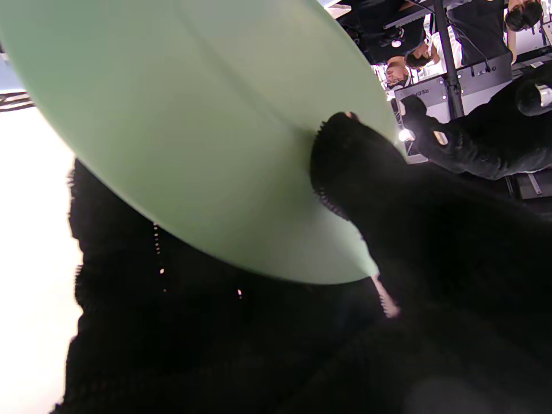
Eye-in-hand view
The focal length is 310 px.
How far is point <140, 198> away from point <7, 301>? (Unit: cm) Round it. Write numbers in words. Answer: forty-four centimetres
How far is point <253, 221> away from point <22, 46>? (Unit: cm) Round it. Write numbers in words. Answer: seven centimetres
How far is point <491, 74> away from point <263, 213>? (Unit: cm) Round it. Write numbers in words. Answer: one hundred thirty-eight centimetres
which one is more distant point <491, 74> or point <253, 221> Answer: point <491, 74>
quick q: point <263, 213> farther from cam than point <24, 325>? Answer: no
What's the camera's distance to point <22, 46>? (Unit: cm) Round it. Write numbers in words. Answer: seven centimetres
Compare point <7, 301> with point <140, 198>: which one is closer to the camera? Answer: point <140, 198>
